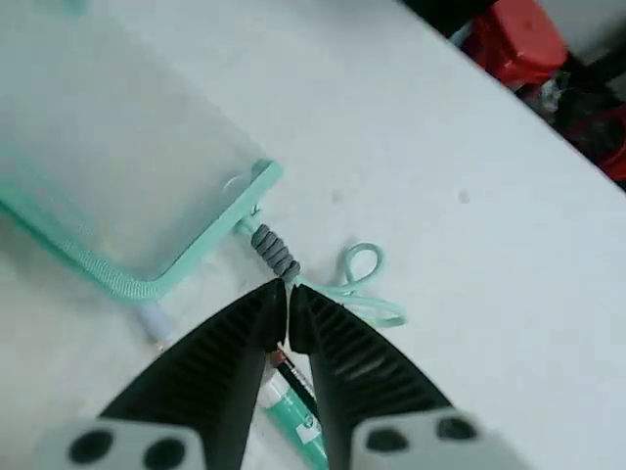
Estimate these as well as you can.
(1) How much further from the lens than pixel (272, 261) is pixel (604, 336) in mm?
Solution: 139 mm
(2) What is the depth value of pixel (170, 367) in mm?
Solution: 95 mm
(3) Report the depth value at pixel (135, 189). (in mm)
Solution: 263 mm
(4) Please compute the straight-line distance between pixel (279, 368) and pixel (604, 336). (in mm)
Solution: 322 mm
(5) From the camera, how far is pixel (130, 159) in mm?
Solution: 268 mm
